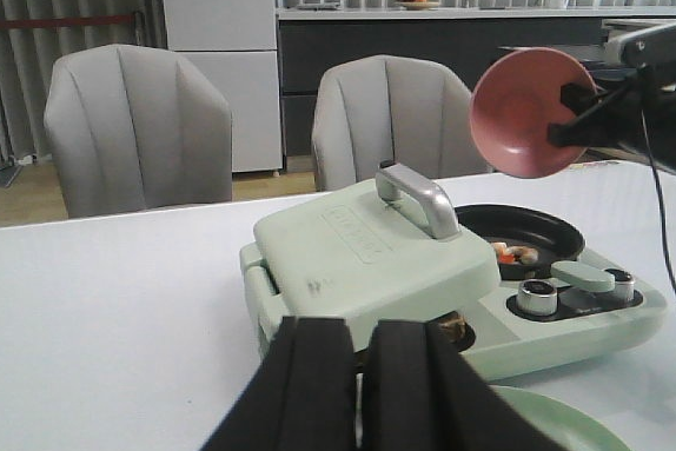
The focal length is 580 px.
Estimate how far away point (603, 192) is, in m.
0.996
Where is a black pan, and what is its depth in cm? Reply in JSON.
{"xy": [516, 226], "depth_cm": 69.3}
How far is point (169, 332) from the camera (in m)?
0.585
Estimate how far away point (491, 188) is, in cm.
101.0
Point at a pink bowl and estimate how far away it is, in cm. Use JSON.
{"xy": [516, 103], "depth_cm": 62.3}
